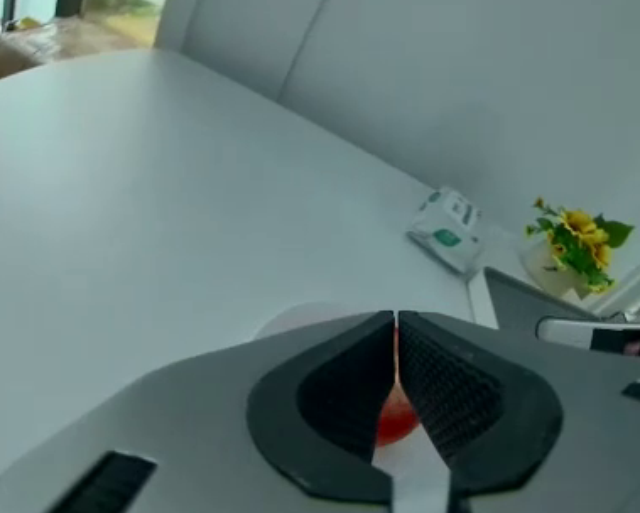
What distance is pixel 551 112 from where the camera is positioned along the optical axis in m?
0.40

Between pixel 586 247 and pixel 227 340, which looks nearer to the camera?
pixel 227 340

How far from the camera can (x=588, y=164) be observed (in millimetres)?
469

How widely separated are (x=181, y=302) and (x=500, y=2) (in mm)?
731

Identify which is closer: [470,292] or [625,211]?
[470,292]

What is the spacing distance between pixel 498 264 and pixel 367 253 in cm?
28.9

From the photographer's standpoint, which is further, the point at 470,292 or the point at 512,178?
the point at 512,178

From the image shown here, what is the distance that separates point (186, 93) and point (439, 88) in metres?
0.53

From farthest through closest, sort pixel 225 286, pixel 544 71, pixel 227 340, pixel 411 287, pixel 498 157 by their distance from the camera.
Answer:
pixel 498 157 > pixel 544 71 > pixel 411 287 > pixel 225 286 > pixel 227 340

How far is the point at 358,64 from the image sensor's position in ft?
1.50

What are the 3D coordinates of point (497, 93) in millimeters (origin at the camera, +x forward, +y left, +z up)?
(417, -408, 375)

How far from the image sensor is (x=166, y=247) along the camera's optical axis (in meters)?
0.22

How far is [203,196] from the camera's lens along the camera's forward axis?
10.69 inches

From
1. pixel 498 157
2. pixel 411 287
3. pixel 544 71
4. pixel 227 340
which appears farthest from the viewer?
pixel 498 157

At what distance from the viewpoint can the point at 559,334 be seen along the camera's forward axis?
157 millimetres

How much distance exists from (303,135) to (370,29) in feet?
0.95

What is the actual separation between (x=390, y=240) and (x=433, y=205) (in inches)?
3.75

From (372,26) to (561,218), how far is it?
0.57 m

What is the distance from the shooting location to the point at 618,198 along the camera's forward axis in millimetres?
516

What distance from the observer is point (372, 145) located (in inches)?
23.23

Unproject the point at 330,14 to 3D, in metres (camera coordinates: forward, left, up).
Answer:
(0.388, 0.011, 0.499)

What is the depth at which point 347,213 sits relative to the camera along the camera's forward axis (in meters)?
0.34

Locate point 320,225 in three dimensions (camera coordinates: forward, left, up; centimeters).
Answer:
(31.1, 0.1, 3.7)
